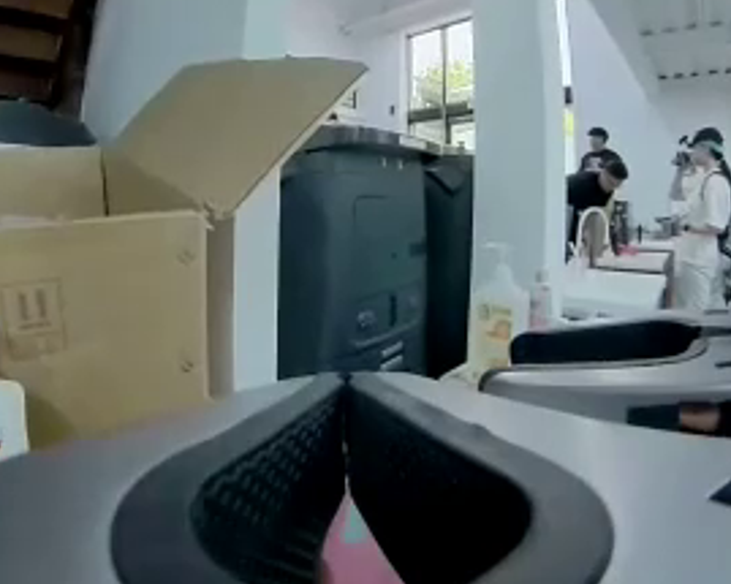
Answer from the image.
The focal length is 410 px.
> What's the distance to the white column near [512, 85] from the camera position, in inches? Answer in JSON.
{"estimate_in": 42.2}
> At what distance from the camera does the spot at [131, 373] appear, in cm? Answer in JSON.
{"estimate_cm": 37.0}
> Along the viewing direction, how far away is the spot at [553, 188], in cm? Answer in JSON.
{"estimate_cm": 111.5}
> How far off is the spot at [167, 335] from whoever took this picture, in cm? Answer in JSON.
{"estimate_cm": 38.3}
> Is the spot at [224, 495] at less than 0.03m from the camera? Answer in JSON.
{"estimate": false}
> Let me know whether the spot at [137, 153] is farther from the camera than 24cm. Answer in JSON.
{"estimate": true}
